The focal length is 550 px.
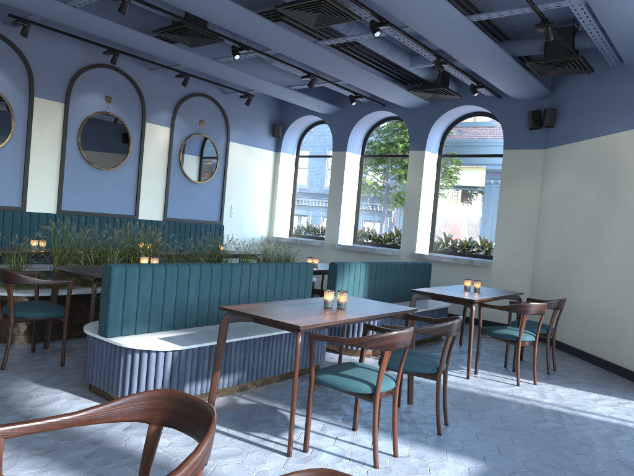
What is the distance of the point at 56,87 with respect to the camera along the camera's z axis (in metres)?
7.51

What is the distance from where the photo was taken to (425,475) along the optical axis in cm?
308

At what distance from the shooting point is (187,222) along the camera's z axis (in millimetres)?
9432

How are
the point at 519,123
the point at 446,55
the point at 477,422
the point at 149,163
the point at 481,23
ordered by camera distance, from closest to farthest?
the point at 477,422
the point at 481,23
the point at 446,55
the point at 519,123
the point at 149,163

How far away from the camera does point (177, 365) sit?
369 centimetres

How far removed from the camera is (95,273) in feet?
15.5

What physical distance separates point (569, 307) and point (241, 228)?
5.94 meters

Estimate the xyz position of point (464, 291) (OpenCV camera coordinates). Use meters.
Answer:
(1.58, 0.57, 5.89)

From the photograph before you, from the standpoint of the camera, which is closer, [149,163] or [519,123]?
[519,123]

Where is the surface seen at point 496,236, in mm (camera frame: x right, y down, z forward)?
(2698, -23, 8266)

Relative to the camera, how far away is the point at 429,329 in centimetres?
363

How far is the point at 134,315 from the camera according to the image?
387 centimetres

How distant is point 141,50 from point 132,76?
1.34 m

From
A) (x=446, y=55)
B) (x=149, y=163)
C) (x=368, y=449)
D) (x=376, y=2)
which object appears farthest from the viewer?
(x=149, y=163)

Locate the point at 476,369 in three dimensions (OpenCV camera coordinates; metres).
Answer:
(1.57, 1.29, 5.40)

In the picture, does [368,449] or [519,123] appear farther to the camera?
[519,123]

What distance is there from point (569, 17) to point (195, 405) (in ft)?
20.7

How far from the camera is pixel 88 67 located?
782 cm

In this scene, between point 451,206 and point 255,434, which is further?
point 451,206

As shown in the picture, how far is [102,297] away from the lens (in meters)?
3.76

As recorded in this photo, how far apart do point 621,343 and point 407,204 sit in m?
4.10

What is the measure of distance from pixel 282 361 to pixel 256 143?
6.74m

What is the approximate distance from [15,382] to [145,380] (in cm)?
114
